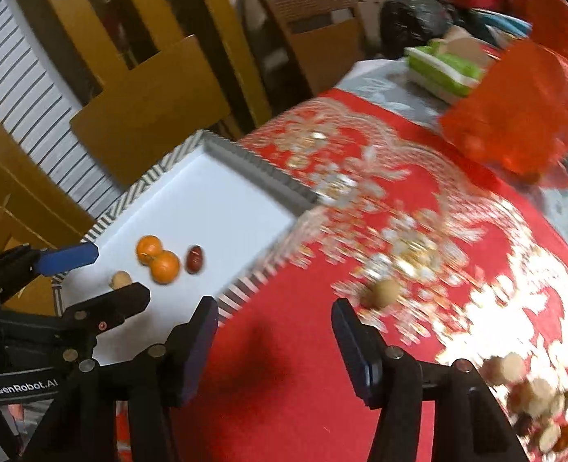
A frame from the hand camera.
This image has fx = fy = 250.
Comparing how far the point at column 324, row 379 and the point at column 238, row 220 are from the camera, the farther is the point at column 238, row 220.
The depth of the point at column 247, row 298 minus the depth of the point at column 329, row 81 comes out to -496 millimeters.
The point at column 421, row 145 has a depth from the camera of 269 millimeters.
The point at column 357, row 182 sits 261 millimeters from the camera.
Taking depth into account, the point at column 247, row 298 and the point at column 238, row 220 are 90 millimeters apart.
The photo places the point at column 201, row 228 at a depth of 273 millimeters.
